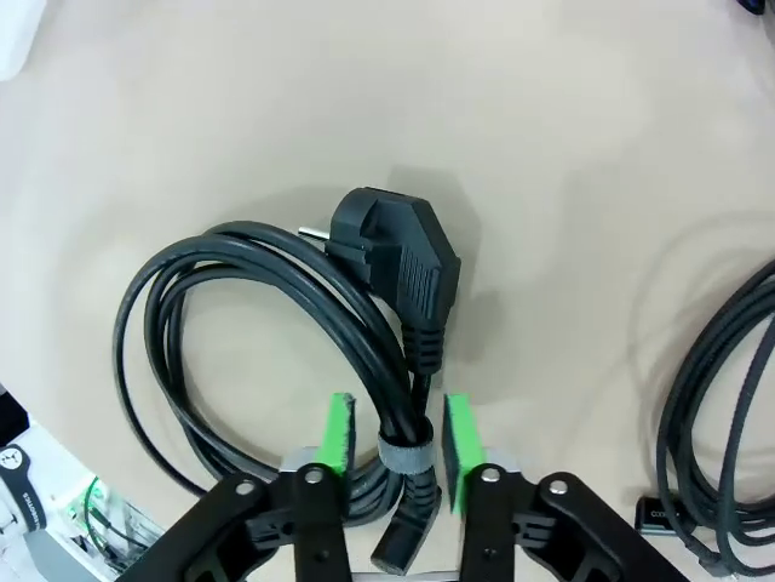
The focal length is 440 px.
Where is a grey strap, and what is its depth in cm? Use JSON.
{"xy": [402, 456], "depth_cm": 14.5}
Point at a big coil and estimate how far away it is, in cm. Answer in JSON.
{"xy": [344, 317], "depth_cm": 13.9}
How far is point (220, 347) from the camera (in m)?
0.199
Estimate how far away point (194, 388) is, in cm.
21.2
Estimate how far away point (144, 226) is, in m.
0.195
